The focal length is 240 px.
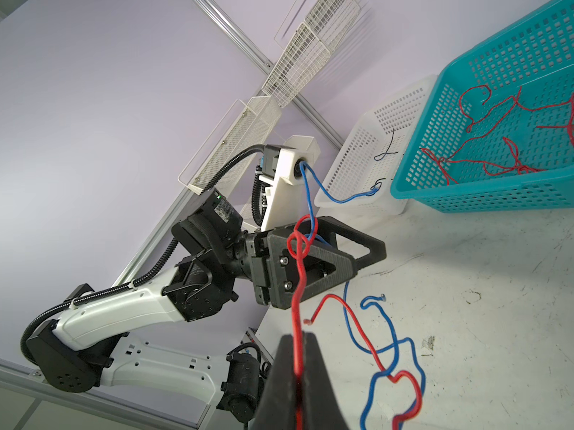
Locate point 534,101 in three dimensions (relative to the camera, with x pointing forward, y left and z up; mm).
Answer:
(411, -445, 191)

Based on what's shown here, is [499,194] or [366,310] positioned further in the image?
[366,310]

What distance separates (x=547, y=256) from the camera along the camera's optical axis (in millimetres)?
294

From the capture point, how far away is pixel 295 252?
8.23 inches

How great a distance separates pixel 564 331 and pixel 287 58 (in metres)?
0.663

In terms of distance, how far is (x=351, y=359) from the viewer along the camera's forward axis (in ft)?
1.451

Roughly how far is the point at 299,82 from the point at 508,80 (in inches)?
17.40

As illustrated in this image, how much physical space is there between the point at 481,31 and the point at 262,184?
56.2 cm

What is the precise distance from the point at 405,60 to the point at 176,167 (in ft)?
2.240

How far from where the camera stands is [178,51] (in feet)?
2.418

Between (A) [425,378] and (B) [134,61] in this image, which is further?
(B) [134,61]

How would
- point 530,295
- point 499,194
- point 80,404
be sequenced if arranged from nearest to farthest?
point 530,295, point 499,194, point 80,404

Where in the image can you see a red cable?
(297, 298)

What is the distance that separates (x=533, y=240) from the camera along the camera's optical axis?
314mm

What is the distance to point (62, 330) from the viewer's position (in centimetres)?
35.0

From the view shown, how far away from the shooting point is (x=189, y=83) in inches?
29.50

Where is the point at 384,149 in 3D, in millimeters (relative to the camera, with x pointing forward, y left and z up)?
(730, -301, 191)

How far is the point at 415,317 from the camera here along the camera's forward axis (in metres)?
0.388
